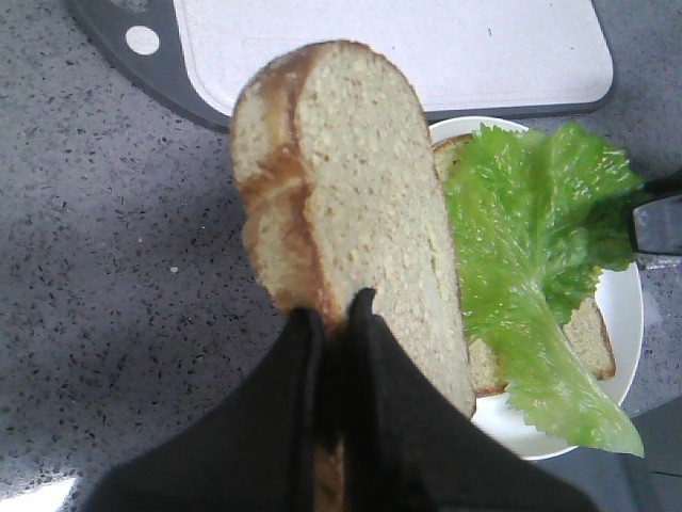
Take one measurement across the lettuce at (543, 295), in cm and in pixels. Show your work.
Real span: about 15.1 cm
Opposite edges: (543, 135), (544, 430)
Span in pixels = sqrt((544 - 543)^2 + (430 - 135)^2) = 295 px
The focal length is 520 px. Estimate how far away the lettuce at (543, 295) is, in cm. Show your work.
Distance from the camera = focal length * real span / span in pixels = 520 * 15.1 / 295 = 26.6 cm
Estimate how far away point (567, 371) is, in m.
0.252
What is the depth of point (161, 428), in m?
0.217
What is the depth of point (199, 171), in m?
0.252
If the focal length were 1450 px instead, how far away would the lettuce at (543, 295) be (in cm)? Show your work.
Distance from the camera = focal length * real span / span in pixels = 1450 * 15.1 / 295 = 74.2 cm
